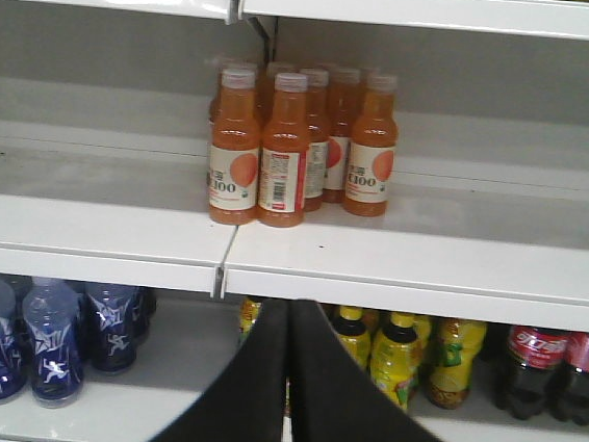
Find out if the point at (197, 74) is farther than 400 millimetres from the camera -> Yes
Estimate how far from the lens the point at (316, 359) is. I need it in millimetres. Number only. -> 90
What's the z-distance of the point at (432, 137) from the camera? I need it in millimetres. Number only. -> 854
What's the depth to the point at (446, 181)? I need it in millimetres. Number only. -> 876
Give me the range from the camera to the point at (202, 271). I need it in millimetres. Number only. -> 584
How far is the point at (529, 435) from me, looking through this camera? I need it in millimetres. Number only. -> 786
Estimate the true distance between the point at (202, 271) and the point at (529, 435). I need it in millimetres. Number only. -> 562
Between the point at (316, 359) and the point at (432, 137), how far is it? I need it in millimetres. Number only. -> 813
